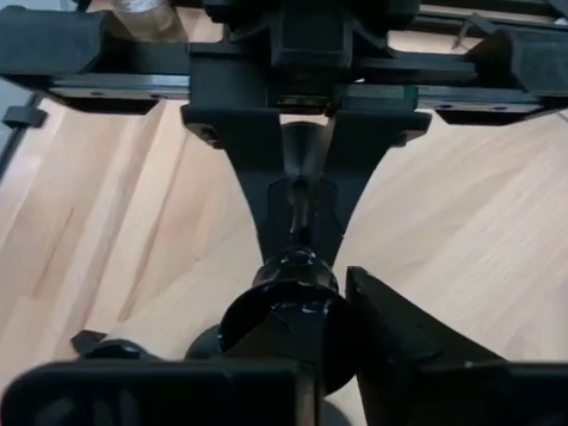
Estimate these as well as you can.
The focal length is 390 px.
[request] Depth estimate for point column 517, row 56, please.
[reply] It's about 0.110 m away.
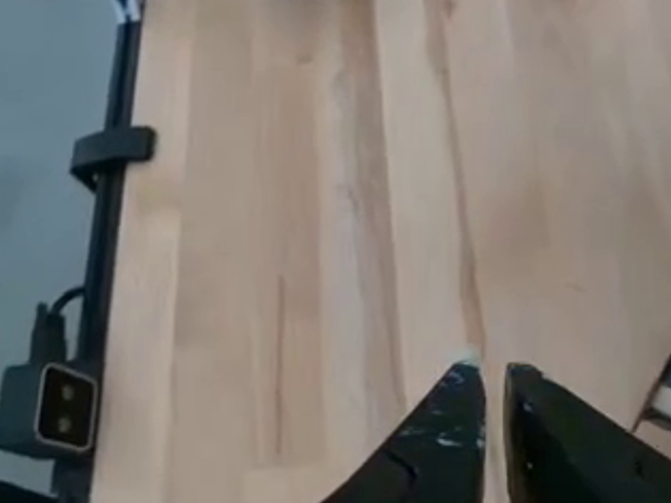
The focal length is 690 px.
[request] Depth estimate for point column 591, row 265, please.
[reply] It's about 0.384 m away.
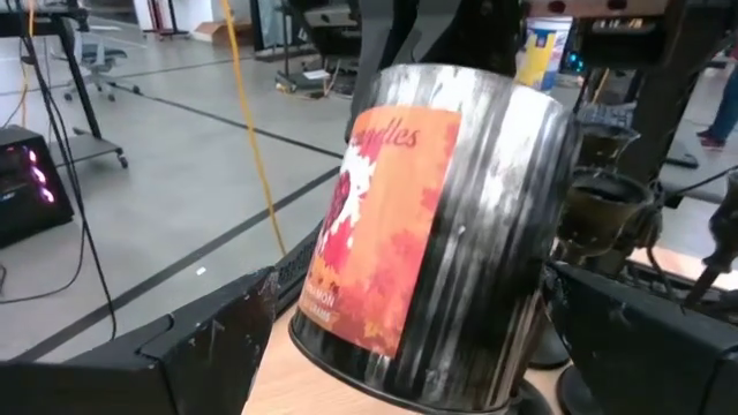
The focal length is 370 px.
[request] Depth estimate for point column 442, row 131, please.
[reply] It's about 0.094 m away.
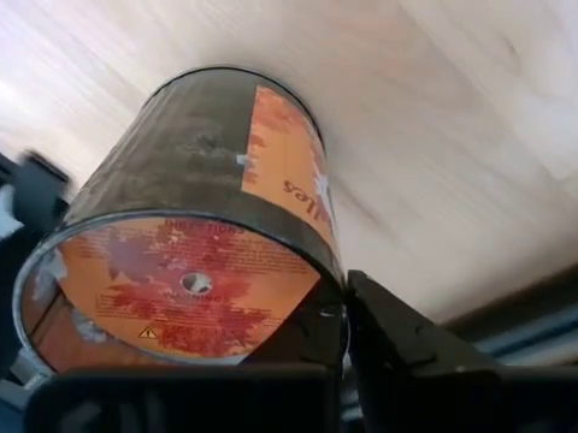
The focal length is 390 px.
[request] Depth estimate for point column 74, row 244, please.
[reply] It's about 0.098 m away.
